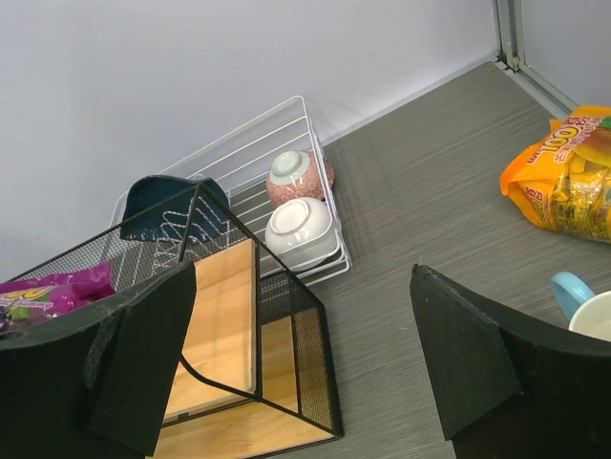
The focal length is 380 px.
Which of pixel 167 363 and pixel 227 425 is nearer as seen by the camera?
pixel 167 363

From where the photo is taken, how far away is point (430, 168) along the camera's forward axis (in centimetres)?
53.9

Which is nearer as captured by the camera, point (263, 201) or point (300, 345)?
point (300, 345)

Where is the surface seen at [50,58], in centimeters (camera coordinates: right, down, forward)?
(-38.7, -25.6, 55.7)

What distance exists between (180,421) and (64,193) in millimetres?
610

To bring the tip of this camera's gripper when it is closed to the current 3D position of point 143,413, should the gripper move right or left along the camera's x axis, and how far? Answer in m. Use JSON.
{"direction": "left", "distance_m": 0.043}

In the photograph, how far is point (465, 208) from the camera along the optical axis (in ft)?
1.554

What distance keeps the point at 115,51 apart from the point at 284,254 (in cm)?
40.6

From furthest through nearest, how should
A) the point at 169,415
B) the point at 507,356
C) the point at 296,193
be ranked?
1. the point at 296,193
2. the point at 169,415
3. the point at 507,356

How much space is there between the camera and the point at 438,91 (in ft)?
2.061

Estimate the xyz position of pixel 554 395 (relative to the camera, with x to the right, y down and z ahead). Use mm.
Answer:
(42, 28, 63)

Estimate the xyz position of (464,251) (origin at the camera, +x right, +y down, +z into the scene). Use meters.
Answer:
(0.186, 0.027, 0.441)

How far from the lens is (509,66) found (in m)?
0.619

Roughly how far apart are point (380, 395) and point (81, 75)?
0.626 m

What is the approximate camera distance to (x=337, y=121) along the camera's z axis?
2.271ft

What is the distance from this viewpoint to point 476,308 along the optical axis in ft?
0.314

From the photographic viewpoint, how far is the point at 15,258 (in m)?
0.830

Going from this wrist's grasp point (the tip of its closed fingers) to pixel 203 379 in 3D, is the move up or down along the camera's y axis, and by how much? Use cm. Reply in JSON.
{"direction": "down", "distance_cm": 8.0}

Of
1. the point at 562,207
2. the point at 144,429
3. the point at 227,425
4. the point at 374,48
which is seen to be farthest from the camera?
the point at 374,48

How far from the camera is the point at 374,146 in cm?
62.2

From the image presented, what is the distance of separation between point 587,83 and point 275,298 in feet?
1.615

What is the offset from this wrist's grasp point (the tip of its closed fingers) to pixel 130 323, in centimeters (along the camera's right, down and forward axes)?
(-4.3, 0.6, -5.3)

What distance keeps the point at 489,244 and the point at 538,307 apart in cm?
8.9

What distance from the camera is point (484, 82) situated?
1.934ft

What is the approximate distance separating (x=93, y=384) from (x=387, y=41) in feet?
2.119

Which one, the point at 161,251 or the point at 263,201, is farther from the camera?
the point at 161,251

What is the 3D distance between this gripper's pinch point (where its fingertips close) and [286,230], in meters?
0.343
